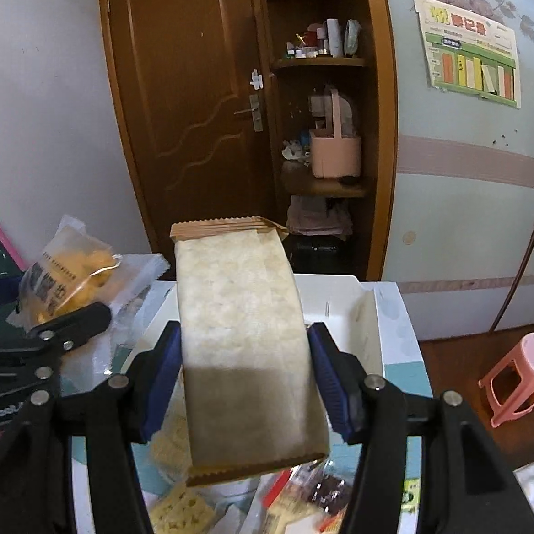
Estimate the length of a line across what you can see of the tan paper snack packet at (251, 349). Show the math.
True span ≈ 5.1 cm
Opposite edges: (182, 354), (308, 345)
Span in pixels = √((308 - 182)² + (354 - 345)²) = 126 px
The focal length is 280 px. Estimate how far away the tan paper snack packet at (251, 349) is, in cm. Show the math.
Distance from the camera = focal length · true span / span in pixels = 280 · 5.1 / 126 = 11.3 cm
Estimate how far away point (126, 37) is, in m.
1.10
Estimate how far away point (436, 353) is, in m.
1.00
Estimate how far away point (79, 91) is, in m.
1.04
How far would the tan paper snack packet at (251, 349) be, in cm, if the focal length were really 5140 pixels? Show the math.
Distance from the camera = focal length · true span / span in pixels = 5140 · 5.1 / 126 = 208.0 cm
